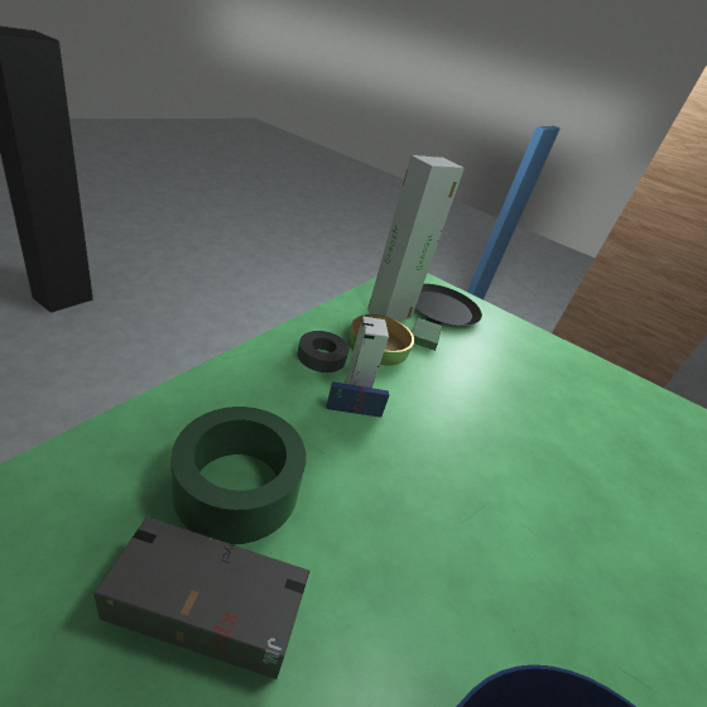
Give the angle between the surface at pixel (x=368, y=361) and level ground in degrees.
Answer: 90 deg
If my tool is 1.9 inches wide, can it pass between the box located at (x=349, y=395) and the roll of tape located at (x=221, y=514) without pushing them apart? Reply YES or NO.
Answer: YES
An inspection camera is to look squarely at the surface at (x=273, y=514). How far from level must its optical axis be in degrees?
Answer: 0 deg
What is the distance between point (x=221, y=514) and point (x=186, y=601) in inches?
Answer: 2.5 inches
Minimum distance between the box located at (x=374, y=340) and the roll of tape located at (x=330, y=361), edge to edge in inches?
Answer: 0.8 inches
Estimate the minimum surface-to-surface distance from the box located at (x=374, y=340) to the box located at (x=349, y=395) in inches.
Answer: 0.5 inches
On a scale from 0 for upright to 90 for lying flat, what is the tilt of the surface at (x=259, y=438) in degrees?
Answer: 0 deg
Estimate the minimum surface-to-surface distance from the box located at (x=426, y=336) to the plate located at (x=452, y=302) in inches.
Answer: 0.6 inches
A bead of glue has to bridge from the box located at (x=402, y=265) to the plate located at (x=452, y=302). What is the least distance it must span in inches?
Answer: 0.6 inches
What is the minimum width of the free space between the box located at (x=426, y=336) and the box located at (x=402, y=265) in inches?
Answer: 0.6 inches
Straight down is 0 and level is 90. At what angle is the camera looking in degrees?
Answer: 55 deg
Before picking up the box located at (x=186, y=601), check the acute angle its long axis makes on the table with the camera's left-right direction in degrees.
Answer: 12 deg
